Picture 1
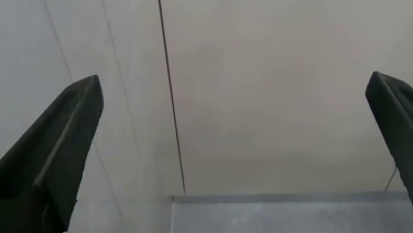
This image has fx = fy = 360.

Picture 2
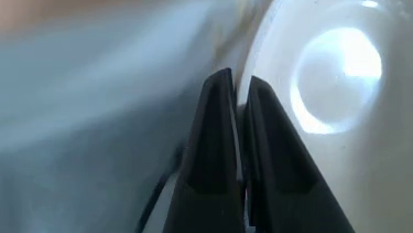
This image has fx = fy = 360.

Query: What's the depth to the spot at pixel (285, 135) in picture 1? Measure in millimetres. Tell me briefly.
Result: 595 mm.
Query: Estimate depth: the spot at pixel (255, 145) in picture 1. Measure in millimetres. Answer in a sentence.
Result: The spot at pixel (255, 145) in picture 1 sits about 611 mm away.
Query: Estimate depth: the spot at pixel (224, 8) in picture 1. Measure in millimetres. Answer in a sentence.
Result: That's 416 mm.
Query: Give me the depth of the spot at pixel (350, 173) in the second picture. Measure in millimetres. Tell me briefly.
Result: 179 mm from the camera.
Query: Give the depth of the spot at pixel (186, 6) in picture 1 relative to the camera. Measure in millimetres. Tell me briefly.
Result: 412 mm or so.
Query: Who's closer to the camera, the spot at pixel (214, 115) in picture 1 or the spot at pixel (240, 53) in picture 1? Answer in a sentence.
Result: The spot at pixel (240, 53) in picture 1 is closest.
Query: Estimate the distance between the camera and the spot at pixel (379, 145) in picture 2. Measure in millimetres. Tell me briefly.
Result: Somewhere near 181 mm.
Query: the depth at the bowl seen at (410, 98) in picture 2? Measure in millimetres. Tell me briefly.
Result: Looks like 177 mm.
